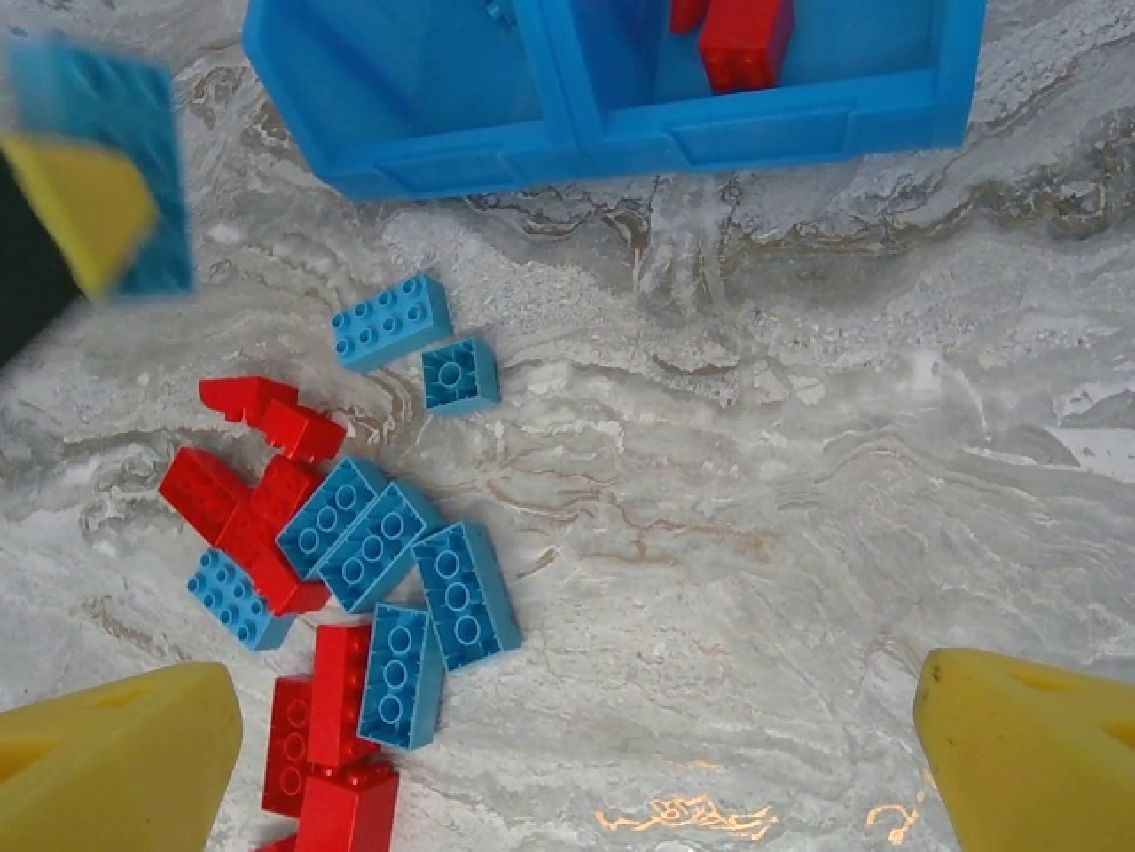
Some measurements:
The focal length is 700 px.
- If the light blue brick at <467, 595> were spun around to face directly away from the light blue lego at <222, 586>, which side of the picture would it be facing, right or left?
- Right.
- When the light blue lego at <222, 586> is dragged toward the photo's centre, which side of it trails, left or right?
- Left.
